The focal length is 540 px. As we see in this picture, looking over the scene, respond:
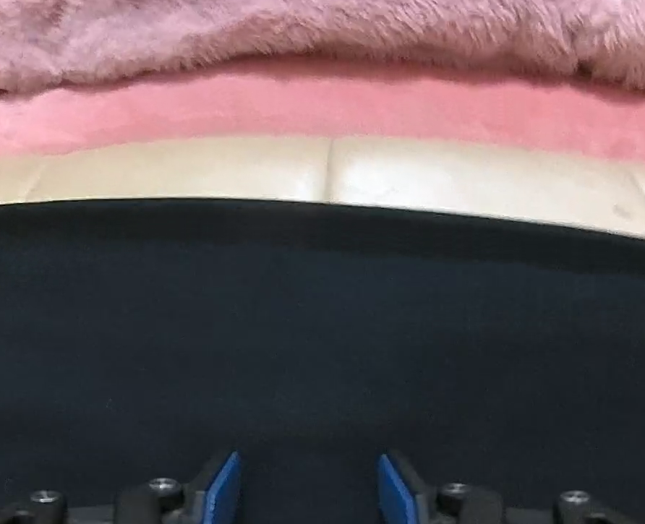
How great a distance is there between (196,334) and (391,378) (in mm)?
80

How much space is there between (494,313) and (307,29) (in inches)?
9.97

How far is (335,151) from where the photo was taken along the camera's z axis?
1.090ft

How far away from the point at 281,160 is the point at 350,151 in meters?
0.043

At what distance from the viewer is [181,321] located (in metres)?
0.218

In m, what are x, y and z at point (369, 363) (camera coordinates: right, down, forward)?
(0.018, 0.038, 0.200)

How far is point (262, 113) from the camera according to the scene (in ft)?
1.197

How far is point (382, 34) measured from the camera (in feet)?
1.189

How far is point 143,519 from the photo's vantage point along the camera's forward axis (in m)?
0.078

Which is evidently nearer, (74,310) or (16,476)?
(16,476)

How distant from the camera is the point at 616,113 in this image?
0.363 metres

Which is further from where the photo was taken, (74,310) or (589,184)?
(589,184)

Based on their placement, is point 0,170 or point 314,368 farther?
point 0,170

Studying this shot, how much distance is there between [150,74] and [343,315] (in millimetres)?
285

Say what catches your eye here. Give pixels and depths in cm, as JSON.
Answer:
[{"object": "cream leather bench", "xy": [462, 173], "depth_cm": 31.1}]

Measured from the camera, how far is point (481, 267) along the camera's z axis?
0.235m

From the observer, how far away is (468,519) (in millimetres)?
80

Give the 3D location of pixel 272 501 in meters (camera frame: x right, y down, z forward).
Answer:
(-0.015, 0.070, 0.148)
